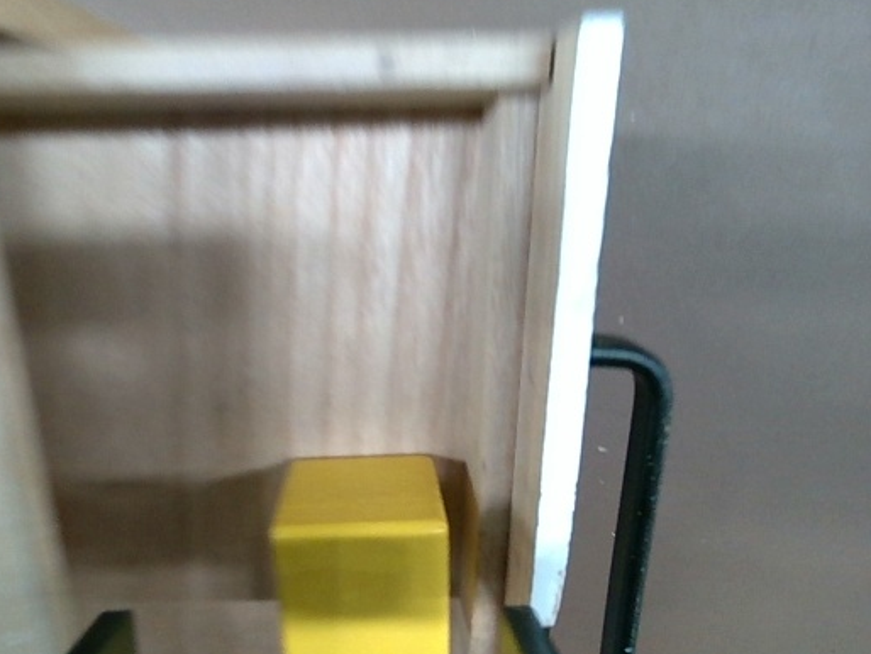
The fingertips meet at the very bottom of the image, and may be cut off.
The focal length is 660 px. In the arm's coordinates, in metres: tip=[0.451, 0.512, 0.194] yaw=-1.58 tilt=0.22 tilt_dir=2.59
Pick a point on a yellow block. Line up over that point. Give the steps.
Yellow block: pixel (360, 561)
Where the gripper would land: (321, 612)
Offset right in the image ≈ 0.011 m
Offset up in the image ≈ 0.015 m
Image right, in the arm's axes = (cos(yaw), sin(yaw)) = (cos(-1.58), sin(-1.58)) = (-0.009, -1.000)
Image up, in the arm's axes = (-sin(yaw), cos(yaw)) = (1.000, -0.009)
Move = offset right × image right + offset up × image up = 0.011 × (-0.009, -1.000) + 0.015 × (1.000, -0.009) = (0.015, -0.011) m
Goal = tip + move = (0.451, 0.512) + (0.015, -0.011) = (0.466, 0.501) m
Length of the move = √(0.015² + (-0.011)²) = 0.019 m
Lined up to begin with (within 0.02 m)? 0.019 < 0.02, so yes
